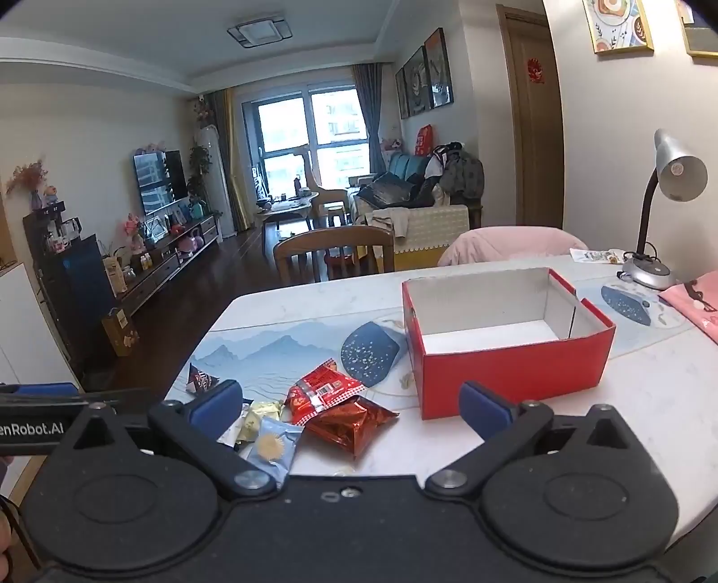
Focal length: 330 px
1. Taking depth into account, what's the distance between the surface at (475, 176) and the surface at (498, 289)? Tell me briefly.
185 centimetres or so.
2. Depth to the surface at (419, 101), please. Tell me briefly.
About 305 centimetres from the camera.
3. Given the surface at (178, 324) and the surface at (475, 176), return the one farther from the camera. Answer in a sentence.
The surface at (178, 324) is the farther one.
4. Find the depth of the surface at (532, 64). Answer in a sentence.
I'd say 174 centimetres.
